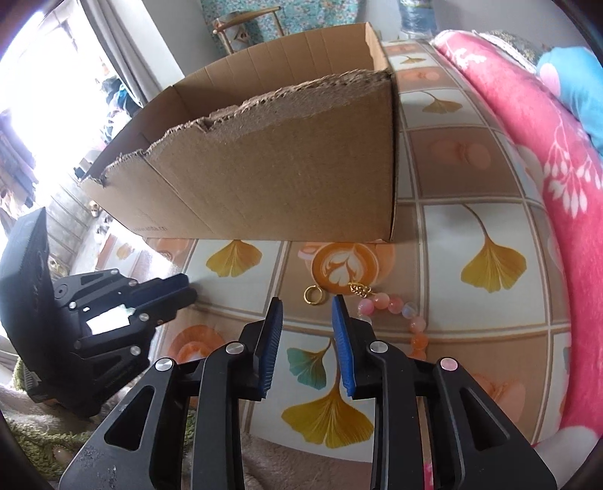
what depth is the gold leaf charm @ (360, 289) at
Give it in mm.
149 millimeters.
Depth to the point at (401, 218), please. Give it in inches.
6.5 inches.
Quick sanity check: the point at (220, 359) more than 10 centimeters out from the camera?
Nope.
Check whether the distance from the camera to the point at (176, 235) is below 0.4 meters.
Yep.
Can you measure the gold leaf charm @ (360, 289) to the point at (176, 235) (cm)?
19.0 centimeters.
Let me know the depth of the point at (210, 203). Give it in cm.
15.2 centimeters.
